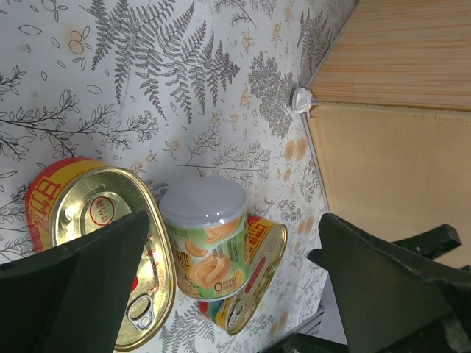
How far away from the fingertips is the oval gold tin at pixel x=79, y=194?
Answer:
The fingertips are 0.086 metres from the oval gold tin at pixel x=79, y=194.
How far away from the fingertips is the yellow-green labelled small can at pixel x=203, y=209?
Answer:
The fingertips are 0.075 metres from the yellow-green labelled small can at pixel x=203, y=209.
